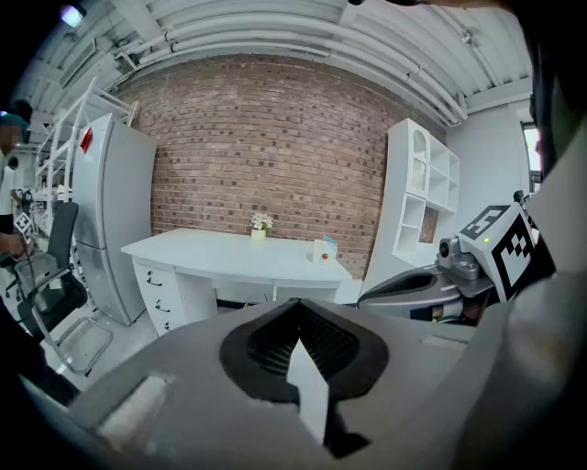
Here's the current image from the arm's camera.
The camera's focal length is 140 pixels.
Question: Depth to the box near x=324, y=250, please. Reply in plain English.
Answer: I'd say 67.6 cm.

Question: Work out how far the spot at pixel x=251, y=190 is from the camera's viewpoint. Reply in plain English.
Answer: Estimated at 102.0 cm.

Question: Estimate the distance between the camera and the spot at pixel x=311, y=224. Reply in plain English.
Answer: It's about 114.1 cm away.

Question: Can you tell me whether the spot at pixel x=374, y=138 or the spot at pixel x=399, y=159 is closer to the camera? Reply in plain English.
Answer: The spot at pixel x=399, y=159 is in front.

Question: What's the distance from my viewpoint to the spot at pixel x=222, y=277? Reply in plain English.
Answer: Depth: 50.7 cm.

